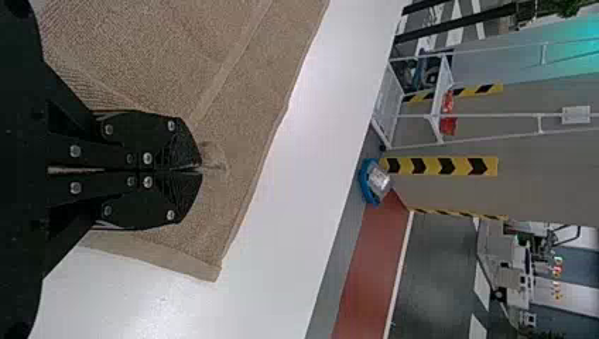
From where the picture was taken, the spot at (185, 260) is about 270 mm away.
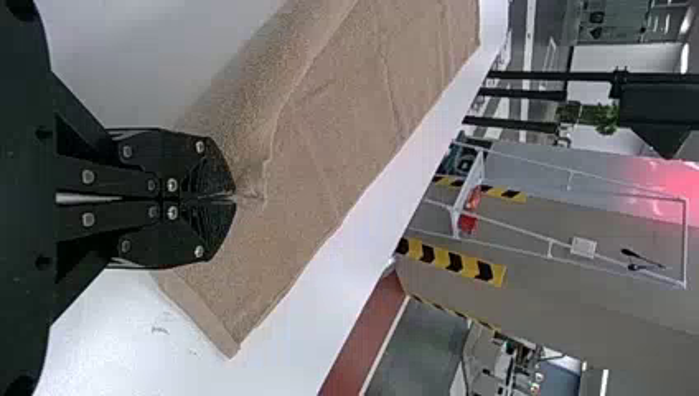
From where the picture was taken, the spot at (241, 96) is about 303 mm away.
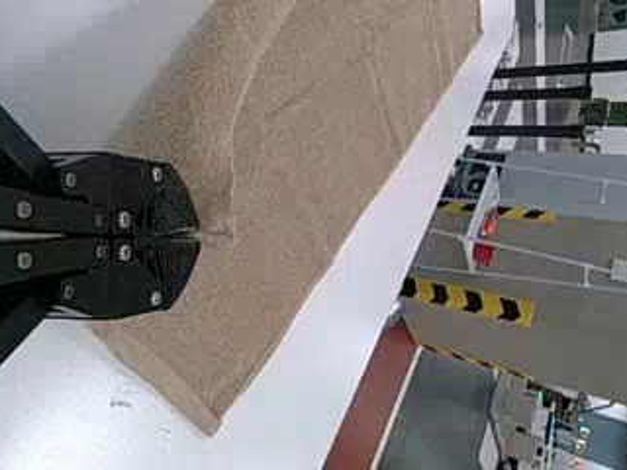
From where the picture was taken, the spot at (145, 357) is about 302 mm away.
